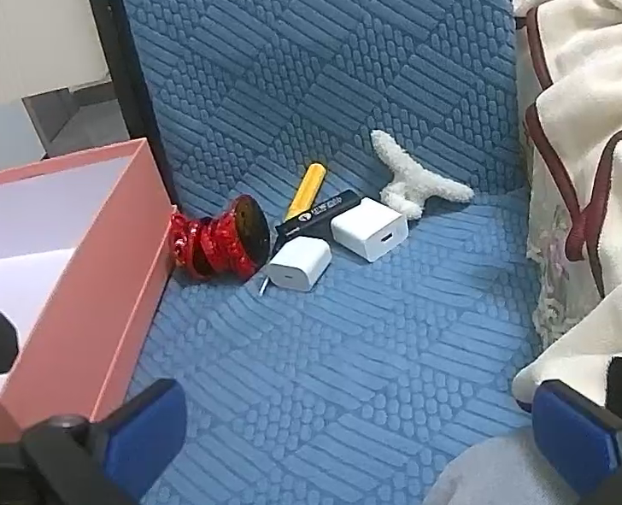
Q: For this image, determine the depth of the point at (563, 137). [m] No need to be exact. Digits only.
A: 0.37
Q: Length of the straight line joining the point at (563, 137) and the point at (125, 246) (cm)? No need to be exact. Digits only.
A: 35
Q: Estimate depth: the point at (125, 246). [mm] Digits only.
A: 502
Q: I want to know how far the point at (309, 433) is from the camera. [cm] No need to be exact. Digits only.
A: 40
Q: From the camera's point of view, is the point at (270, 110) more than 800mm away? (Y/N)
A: N
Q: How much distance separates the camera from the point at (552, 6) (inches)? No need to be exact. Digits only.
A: 17
